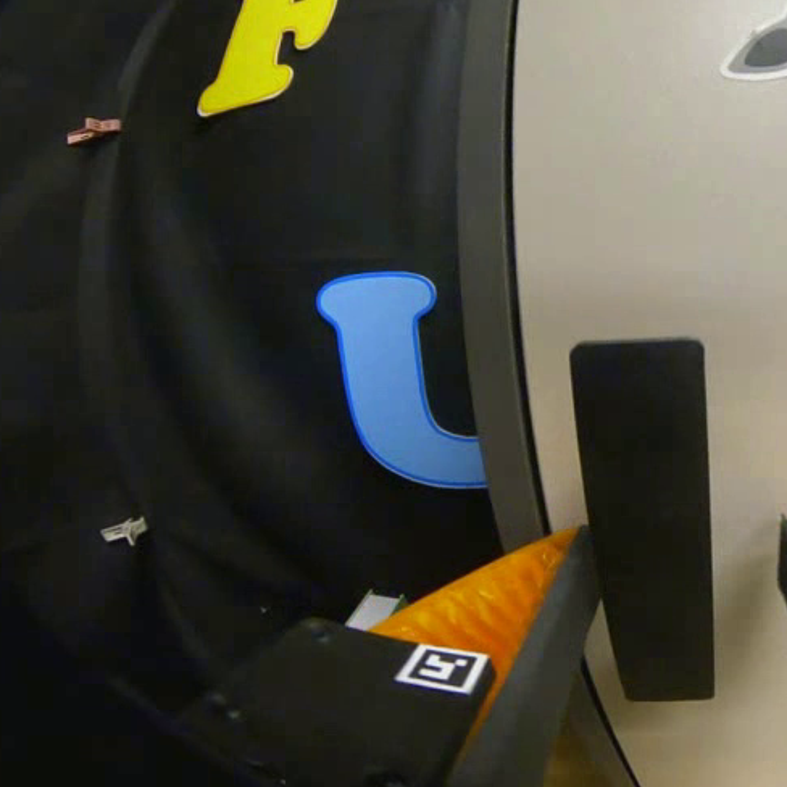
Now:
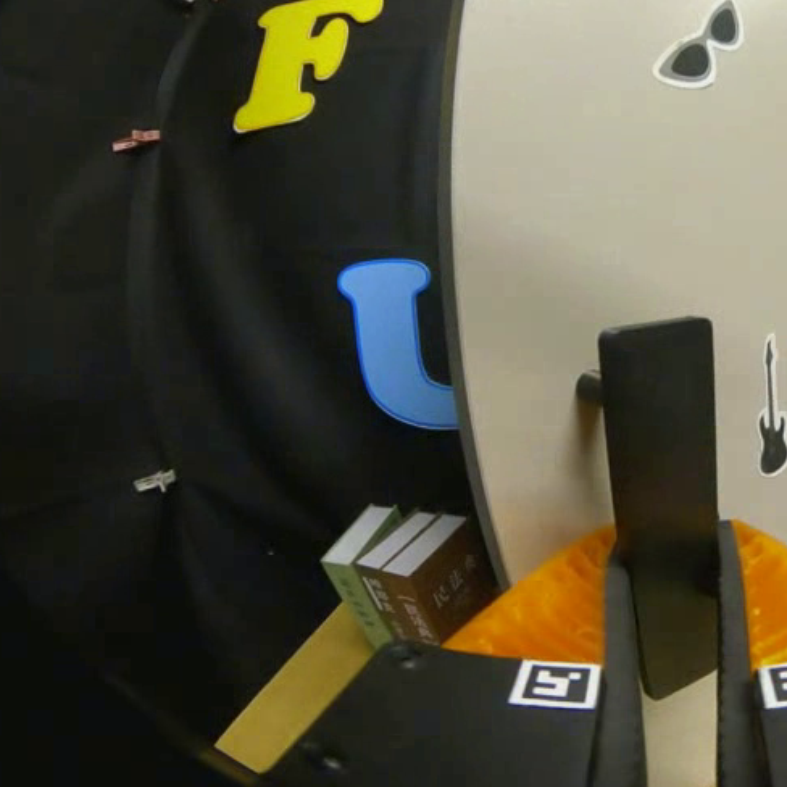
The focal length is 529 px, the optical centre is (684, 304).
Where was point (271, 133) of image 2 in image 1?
[241, 115]
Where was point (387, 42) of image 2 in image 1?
[384, 3]
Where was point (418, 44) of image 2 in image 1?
[422, 3]
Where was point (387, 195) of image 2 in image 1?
[383, 191]
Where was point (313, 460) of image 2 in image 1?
[301, 514]
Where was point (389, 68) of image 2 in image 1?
[386, 33]
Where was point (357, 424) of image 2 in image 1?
[349, 476]
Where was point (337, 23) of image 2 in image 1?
out of view
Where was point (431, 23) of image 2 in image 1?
out of view
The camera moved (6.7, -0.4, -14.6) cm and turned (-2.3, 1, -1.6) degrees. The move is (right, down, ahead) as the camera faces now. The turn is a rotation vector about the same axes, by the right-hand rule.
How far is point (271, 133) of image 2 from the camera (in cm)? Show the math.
In image 1: (241, 115)
Lens distortion: too large to triangulate
Depth: about 63.6 cm
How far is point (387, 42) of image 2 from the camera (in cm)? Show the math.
In image 1: (384, 3)
Lens distortion: too large to triangulate
Depth: about 66.3 cm
